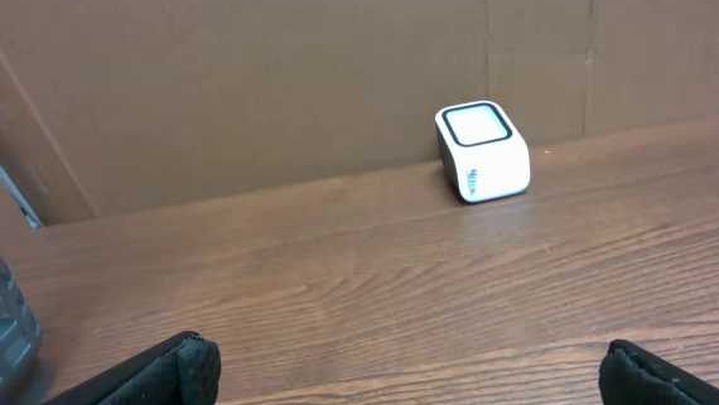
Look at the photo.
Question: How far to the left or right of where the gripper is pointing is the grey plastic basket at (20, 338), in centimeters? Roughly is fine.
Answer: 29 cm left

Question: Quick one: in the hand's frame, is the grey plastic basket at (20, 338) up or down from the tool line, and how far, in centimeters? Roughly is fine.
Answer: 15 cm down

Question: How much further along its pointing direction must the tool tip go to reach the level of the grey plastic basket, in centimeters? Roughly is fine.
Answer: 16 cm

